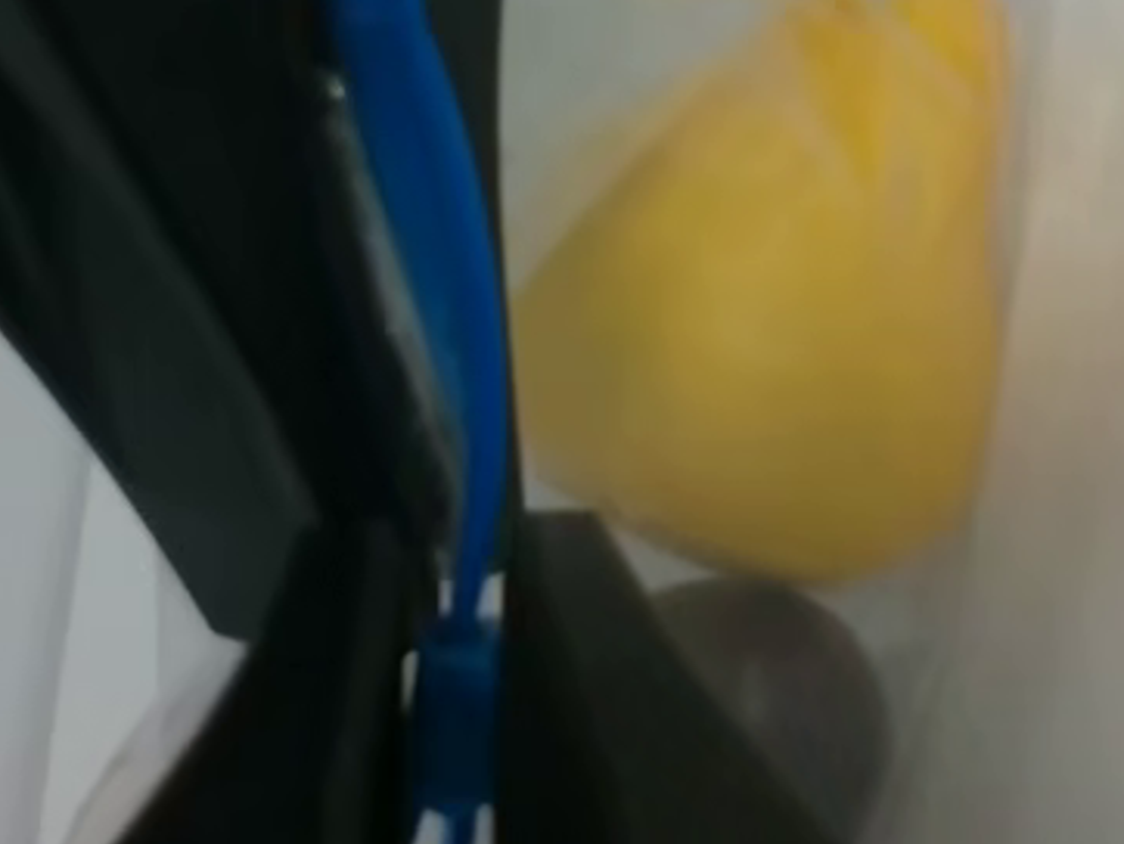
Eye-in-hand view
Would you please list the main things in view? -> Black gripper parts, a blue strip or cable, a yellow item, a rounded grey item, pale surfaces
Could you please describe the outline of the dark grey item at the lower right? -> It has a rounded outline.
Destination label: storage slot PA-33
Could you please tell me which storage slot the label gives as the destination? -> PA-33
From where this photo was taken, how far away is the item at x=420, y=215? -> From where the picture was taken, the item at x=420, y=215 is about 11.8 centimeters away.
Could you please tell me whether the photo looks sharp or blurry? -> Quite blurry
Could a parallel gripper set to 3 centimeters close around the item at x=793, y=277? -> No.
